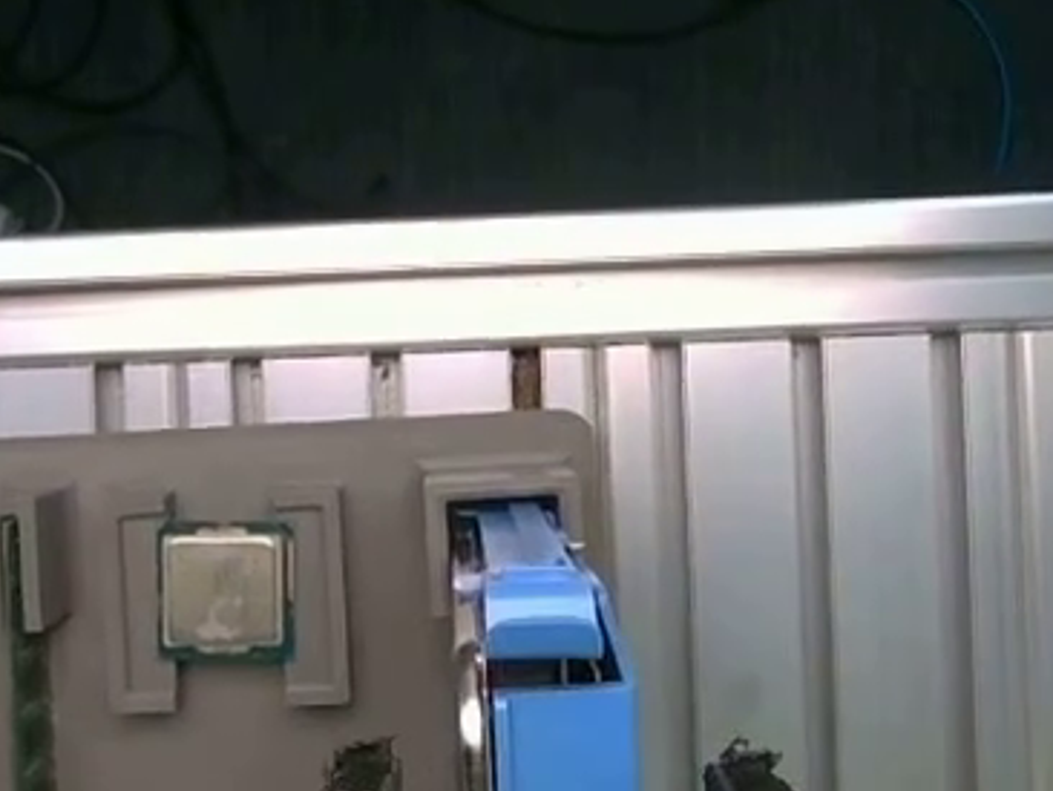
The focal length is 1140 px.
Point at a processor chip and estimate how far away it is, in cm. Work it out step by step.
Location: (222, 568)
Edge pixels: (224, 527), (224, 657)
Size in pixels = 657 - 527 = 130 px
Real size ≈ 3.5 cm
Distance from the camera = focal length · real size / size in pixels = 1140 · 3.5 / 130 = 30.7 cm
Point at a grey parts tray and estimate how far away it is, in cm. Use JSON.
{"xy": [145, 625], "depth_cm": 30.6}
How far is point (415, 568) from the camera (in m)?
0.313
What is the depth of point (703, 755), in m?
0.320
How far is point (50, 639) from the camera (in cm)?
31.4
